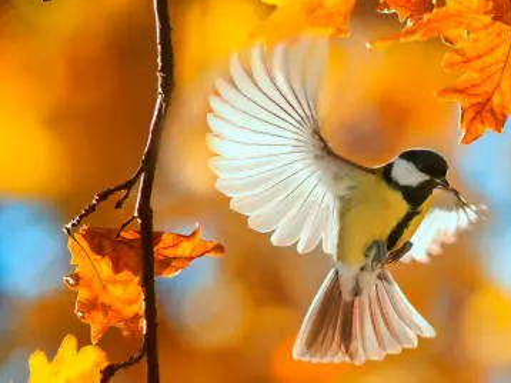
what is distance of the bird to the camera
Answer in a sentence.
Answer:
Measured from the camera, the bird is 69.7 cm away.
